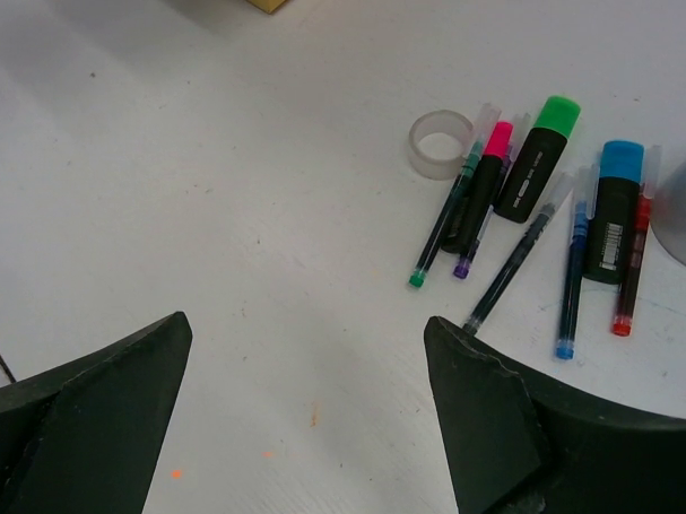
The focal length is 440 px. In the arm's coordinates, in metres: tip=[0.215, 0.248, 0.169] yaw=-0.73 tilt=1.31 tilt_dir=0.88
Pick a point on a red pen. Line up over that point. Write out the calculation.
Red pen: at (630, 287)
Where the gripper would land: (349, 399)
Error right in the picture ≈ 0.182 m
Error up in the picture ≈ 0.065 m
Picture right, in the arm's axes = (cos(yaw), sin(yaw)) = (cos(-0.73), sin(-0.73)) = (0.745, -0.667)
Picture up, in the arm's axes = (-sin(yaw), cos(yaw)) = (0.667, 0.745)
Move = error right × picture right + error up × picture up = 0.182 × (0.745, -0.667) + 0.065 × (0.667, 0.745) = (0.179, -0.073) m
New position = tip + move = (0.215, 0.248) + (0.179, -0.073) = (0.394, 0.175) m
Length of the move = √(0.179² + (-0.073)²) = 0.193 m
Already lined up (within 0.02 m)? 0.193 ≥ 0.02, so no
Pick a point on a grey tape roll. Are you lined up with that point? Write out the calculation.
Grey tape roll: at (445, 121)
Where the gripper would land: (349, 399)
Error right in the picture ≈ 0.080 m
Error up in the picture ≈ 0.207 m
Picture right, in the arm's axes = (cos(yaw), sin(yaw)) = (cos(-0.73), sin(-0.73)) = (0.745, -0.667)
Picture up, in the arm's axes = (-sin(yaw), cos(yaw)) = (0.667, 0.745)
Move = error right × picture right + error up × picture up = 0.080 × (0.745, -0.667) + 0.207 × (0.667, 0.745) = (0.198, 0.101) m
New position = tip + move = (0.215, 0.248) + (0.198, 0.101) = (0.413, 0.349) m
Length of the move = √(0.198² + 0.101²) = 0.222 m
Lined up (within 0.02 m)? 0.222 ≥ 0.02, so no
